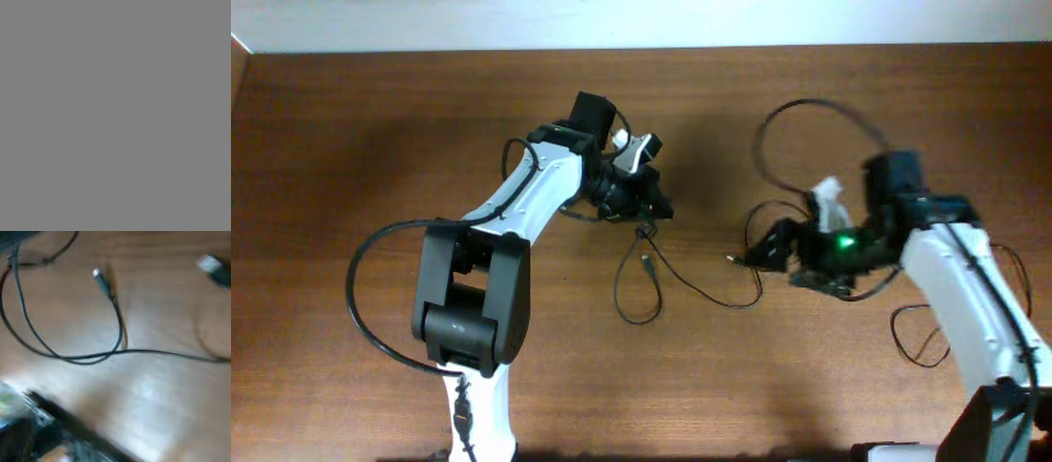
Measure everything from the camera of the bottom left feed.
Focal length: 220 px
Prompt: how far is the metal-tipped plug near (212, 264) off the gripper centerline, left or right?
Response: Should be 6.0 centimeters right.

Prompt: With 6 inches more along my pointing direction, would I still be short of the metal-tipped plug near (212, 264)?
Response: nope

